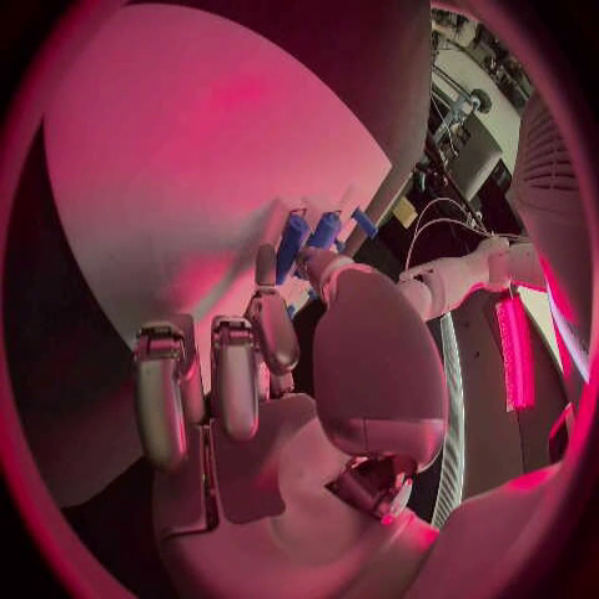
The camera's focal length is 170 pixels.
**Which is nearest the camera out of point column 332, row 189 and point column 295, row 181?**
Point column 295, row 181

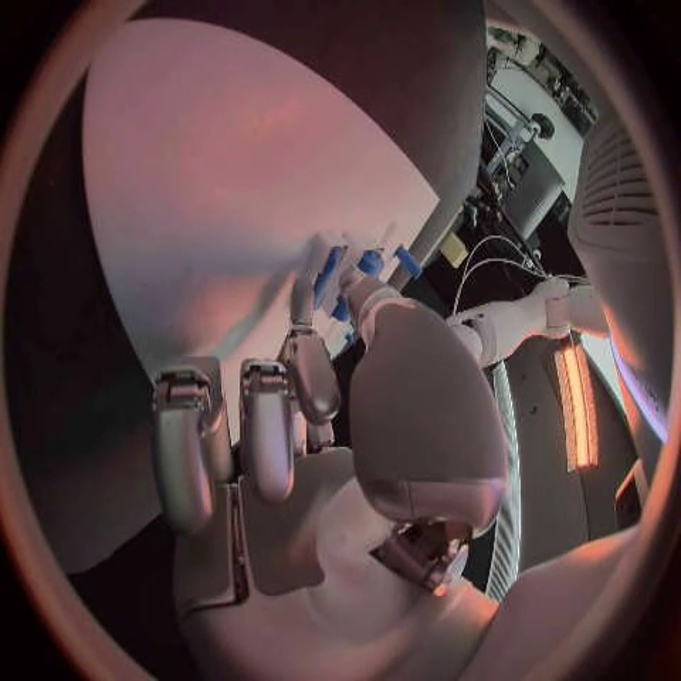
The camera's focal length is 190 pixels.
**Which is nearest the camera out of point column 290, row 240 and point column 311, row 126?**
Point column 311, row 126

